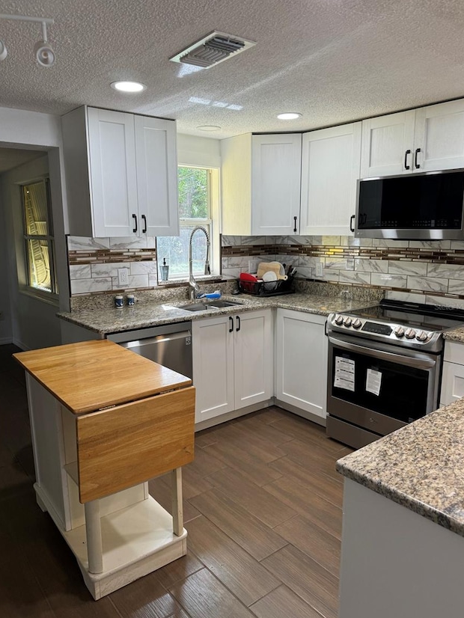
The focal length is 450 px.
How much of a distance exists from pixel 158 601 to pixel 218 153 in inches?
134

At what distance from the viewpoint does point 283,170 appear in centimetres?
377

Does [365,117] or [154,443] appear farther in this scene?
[365,117]

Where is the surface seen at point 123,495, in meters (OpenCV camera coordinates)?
(-0.57, 0.98, 2.35)

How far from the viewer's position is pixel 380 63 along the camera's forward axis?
2115 millimetres

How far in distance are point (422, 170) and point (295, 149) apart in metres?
1.18

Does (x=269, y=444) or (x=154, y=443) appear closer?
(x=154, y=443)

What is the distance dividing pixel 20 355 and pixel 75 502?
2.70ft

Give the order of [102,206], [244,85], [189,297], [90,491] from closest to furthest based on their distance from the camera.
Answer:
1. [90,491]
2. [244,85]
3. [102,206]
4. [189,297]

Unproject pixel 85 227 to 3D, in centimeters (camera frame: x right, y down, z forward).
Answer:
(-102, -57, 312)

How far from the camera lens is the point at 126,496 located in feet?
7.74

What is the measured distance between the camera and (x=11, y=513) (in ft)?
8.13

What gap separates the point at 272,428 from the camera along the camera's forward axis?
137 inches

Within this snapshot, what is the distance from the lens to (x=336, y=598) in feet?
6.17

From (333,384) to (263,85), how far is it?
2015 mm

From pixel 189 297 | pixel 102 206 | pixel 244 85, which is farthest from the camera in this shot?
pixel 189 297

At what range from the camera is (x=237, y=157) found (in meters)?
3.87

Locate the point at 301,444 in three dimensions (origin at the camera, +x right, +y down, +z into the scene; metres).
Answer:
(0.50, 0.97, 3.21)

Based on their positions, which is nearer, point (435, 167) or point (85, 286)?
point (435, 167)

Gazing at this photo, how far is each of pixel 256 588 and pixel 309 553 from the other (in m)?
0.34

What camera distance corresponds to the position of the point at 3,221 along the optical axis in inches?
228

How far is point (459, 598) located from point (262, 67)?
2201 millimetres

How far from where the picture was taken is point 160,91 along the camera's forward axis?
101 inches
